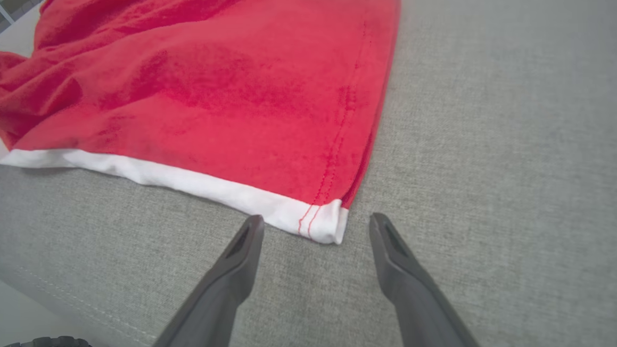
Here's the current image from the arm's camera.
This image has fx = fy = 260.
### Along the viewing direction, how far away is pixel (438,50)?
About 141 mm.

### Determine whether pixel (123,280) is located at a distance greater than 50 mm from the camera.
Yes.

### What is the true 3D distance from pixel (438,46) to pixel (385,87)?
About 41 mm.

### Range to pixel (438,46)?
About 142 mm.

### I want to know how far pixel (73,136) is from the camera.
About 157 mm.

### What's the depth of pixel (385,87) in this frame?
About 136 mm.

